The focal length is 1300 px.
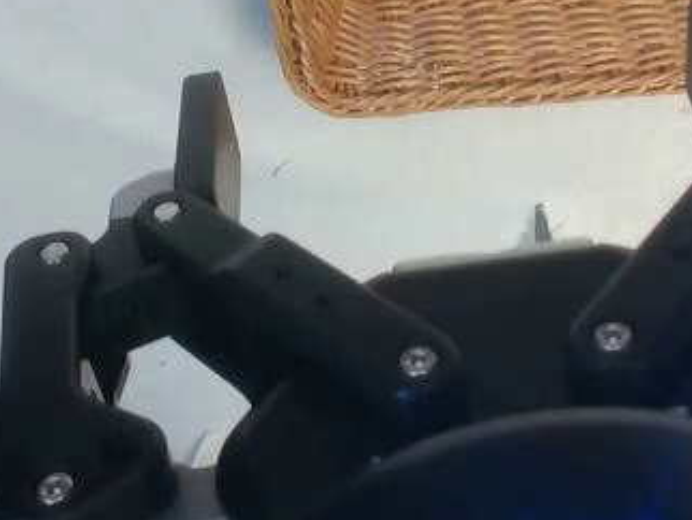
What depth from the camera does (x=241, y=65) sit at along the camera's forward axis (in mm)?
685

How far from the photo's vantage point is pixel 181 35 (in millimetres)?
669

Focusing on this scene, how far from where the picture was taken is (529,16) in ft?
2.083

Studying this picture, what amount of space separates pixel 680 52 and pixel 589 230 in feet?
0.615

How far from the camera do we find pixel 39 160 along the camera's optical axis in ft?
2.413

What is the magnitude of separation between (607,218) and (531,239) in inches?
1.80

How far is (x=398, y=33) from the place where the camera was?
636mm

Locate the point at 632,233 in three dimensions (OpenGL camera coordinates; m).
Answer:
(0.172, 0.016, -0.792)

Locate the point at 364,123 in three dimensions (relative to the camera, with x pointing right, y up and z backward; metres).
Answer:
(0.010, 0.075, -0.720)

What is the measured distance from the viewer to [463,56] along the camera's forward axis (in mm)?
628

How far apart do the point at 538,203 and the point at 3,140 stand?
0.310m

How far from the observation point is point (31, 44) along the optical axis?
67.1cm

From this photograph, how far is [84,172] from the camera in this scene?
29.28 inches

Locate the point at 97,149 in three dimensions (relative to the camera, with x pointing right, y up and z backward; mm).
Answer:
(-140, 62, -731)

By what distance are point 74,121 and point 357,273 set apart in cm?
20.7

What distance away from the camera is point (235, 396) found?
919 mm
